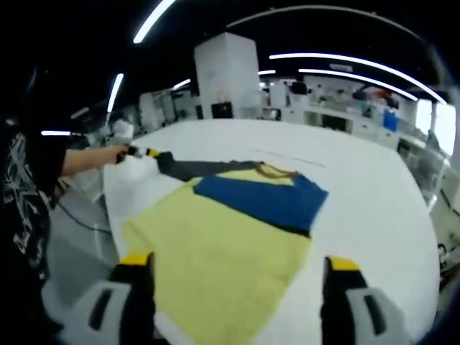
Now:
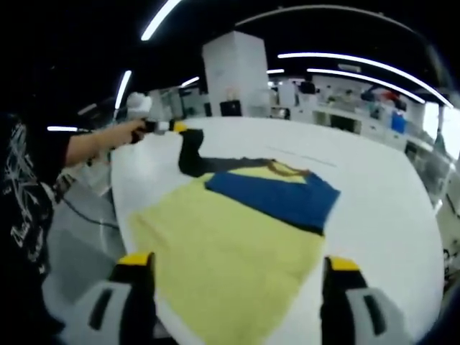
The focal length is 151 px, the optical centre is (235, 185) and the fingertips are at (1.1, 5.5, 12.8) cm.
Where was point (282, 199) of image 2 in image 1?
[269, 202]
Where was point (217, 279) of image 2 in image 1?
[205, 282]
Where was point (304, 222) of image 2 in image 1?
[291, 224]
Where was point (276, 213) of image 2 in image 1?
[263, 216]
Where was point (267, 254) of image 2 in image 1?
[254, 257]
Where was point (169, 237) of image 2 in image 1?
[159, 242]
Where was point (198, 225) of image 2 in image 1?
[187, 229]
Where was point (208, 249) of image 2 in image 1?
[197, 253]
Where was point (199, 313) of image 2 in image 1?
[189, 315]
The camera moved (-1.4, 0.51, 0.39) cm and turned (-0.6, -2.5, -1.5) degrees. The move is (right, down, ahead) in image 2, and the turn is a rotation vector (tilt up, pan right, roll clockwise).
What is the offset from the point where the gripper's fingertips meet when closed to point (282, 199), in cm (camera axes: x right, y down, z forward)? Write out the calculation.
Same point in image 1: (269, 202)
Lens distortion: small
Corrected for the turn = (269, 202) rotated by (0.6, 2.5, 1.5) degrees = (276, 202)
Shift in x = 276 - 282 = -6 px, too small to triangulate
Depth by eye ≈ 30.9 cm
Right of the camera ≈ 9.9 cm
Down from the camera ≈ 3.0 cm
From the fingertips = (right, down, depth) - fingertips = (9.9, 3.0, 30.9) - (1.1, 5.5, 12.8) = (8.8, -2.5, 18.1) cm
Between the fingers? no
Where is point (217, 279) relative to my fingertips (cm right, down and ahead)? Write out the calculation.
Same point in image 1: (205, 282)
Lens distortion: too large to triangulate
Depth by eye ≈ 18.6 cm
Right of the camera ≈ -2.6 cm
Down from the camera ≈ 13.4 cm
From the fingertips = (right, down, depth) - fingertips = (-2.6, 13.4, 18.6) - (1.1, 5.5, 12.8) = (-3.7, 7.9, 5.8) cm
Between the fingers? no
